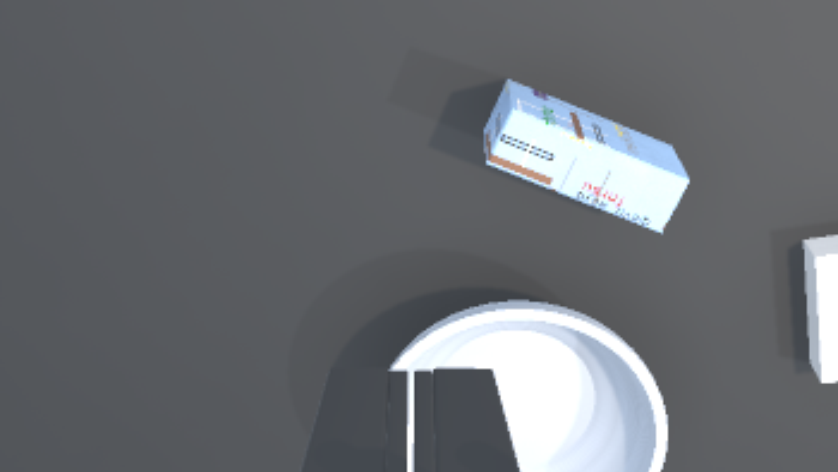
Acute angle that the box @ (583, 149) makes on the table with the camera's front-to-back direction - 72 deg
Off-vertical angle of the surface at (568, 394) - 90 deg
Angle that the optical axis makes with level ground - 65 deg
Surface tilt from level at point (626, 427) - 46 deg
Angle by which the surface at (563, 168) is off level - 0 deg
